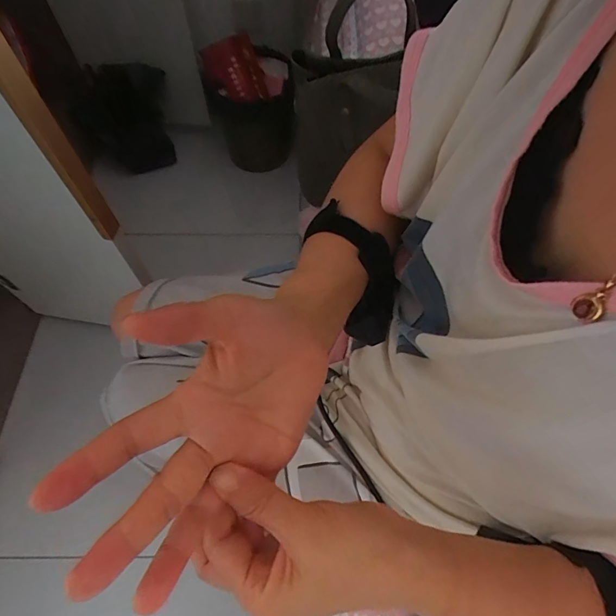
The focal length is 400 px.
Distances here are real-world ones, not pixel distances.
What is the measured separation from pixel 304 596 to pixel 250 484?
58 millimetres

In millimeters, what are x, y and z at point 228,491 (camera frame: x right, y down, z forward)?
(-40, 94, 206)

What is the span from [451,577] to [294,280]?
192mm

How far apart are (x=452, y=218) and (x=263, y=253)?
3.486 feet

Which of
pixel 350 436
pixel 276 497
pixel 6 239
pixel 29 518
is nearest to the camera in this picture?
pixel 276 497

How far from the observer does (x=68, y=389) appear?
98.9cm

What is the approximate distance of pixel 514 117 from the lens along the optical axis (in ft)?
0.713

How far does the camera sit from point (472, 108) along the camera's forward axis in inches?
9.59

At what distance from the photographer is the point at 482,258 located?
0.752 ft

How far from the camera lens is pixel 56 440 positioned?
971mm

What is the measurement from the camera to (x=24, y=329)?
3.290ft

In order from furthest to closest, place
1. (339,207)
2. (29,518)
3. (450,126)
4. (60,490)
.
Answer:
(29,518), (339,207), (450,126), (60,490)

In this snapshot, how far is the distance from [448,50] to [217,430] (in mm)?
276

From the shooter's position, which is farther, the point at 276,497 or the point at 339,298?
the point at 339,298

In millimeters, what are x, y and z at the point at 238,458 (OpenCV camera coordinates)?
(-37, 80, 214)

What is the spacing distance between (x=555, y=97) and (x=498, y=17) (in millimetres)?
72

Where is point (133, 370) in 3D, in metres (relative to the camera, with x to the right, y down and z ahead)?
(-0.201, 0.073, 0.467)

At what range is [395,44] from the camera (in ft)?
2.347

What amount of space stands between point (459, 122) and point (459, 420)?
0.191 metres

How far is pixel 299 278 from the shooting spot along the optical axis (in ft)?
0.922

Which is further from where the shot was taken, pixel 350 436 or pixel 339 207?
pixel 350 436

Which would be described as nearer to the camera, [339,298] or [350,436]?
[339,298]

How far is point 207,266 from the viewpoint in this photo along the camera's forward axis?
4.094 ft
